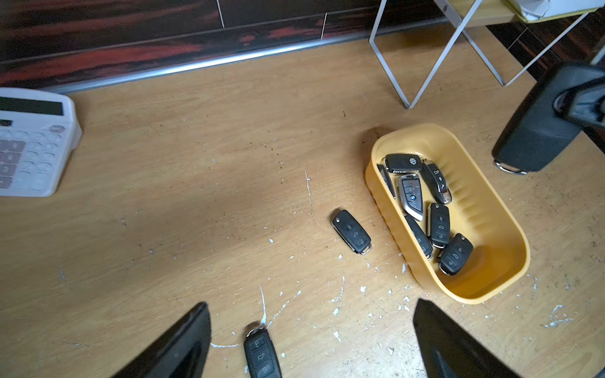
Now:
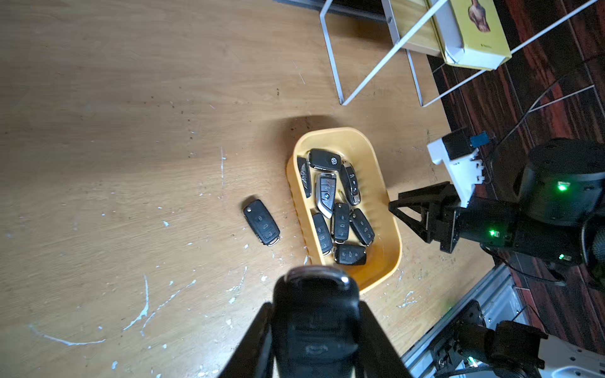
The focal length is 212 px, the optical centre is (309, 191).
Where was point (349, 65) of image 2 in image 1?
[407, 72]
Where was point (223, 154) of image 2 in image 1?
[307, 176]
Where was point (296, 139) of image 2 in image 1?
[370, 148]
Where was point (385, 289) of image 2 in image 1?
[517, 302]
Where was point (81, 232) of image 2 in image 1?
[215, 252]
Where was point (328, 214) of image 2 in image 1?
[419, 217]
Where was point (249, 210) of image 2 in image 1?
[337, 220]
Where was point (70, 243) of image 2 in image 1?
[209, 260]
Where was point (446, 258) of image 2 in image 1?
[603, 258]
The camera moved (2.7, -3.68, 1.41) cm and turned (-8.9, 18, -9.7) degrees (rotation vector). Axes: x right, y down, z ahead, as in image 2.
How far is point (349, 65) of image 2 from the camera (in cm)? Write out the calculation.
Match in image 1: (407, 72)
Lens distortion: small, but non-square pixels can throw off triangulation
Estimated depth ≈ 50.1 cm
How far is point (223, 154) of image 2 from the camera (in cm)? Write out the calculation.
Match in image 1: (307, 176)
Lens distortion: small
With the camera's turn undone = (307, 176) rotated by (8.9, -18, 9.7) degrees = (243, 134)
Disparity in x = 243 − 223 = 20 px
Pixels from centre = 243 − 309 = -66 px
Depth = (focal length × move right − pixels from centre × move ahead) ÷ disparity = (212 × 2.7 − (-66) × 1.41) ÷ 20 = (572.4 − (-93.06)) ÷ 20 = 665.46 ÷ 20 = 33.3 cm
